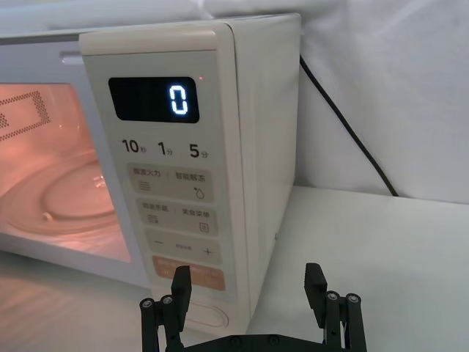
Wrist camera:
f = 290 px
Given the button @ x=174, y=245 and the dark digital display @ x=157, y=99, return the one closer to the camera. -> The dark digital display
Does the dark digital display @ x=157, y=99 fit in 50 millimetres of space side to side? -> Yes
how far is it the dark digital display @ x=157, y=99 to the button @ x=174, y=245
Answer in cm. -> 10.5 centimetres
